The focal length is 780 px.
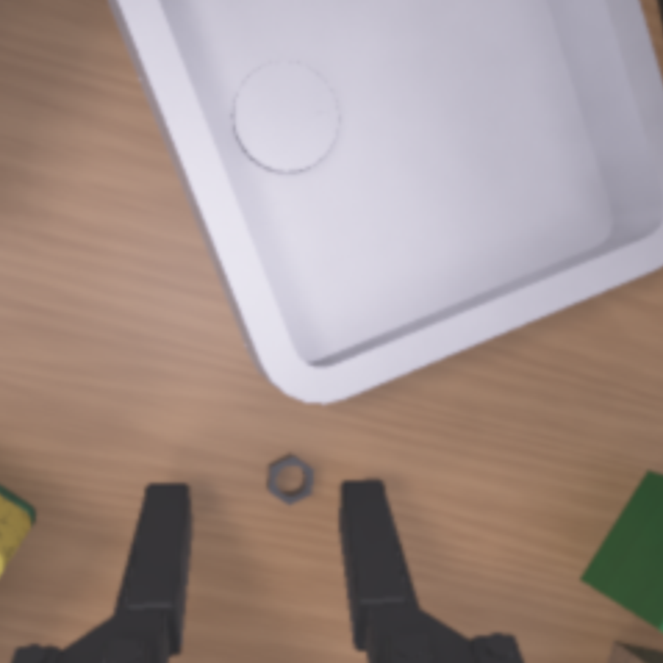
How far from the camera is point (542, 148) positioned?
0.595 ft

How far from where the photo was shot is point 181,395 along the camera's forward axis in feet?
0.553

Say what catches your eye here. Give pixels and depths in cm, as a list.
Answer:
- nut (298, 492): 17.1 cm
- tray (425, 54): 17.6 cm

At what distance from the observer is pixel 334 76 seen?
172mm

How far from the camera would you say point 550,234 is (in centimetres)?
18.2

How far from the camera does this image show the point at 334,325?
17.2 cm

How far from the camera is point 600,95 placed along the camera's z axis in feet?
0.573

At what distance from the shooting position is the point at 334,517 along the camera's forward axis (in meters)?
0.176
